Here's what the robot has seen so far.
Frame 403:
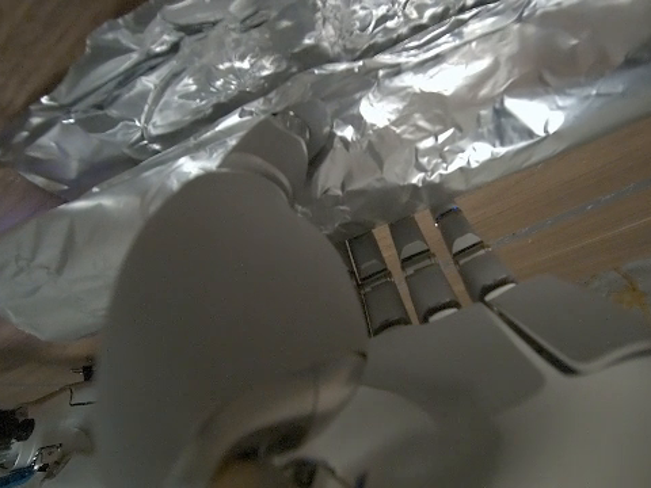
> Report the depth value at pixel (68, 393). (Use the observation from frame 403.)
38.2 centimeters
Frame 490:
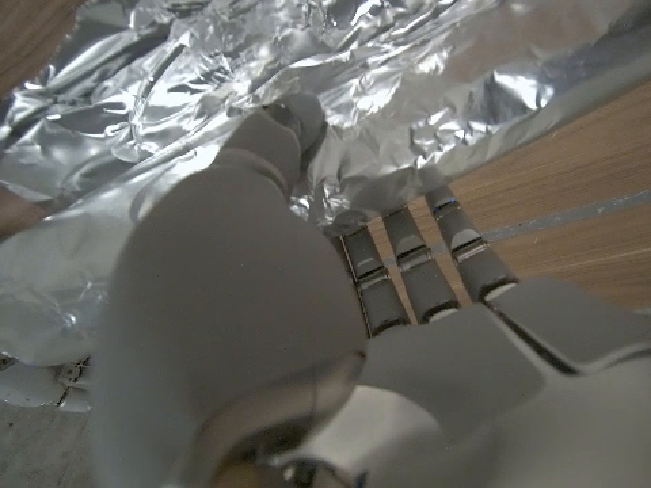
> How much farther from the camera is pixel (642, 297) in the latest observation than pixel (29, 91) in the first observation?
23.7 centimeters
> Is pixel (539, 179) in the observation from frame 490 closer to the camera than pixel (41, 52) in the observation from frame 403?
no
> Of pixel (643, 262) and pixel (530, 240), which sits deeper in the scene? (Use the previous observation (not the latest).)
pixel (643, 262)
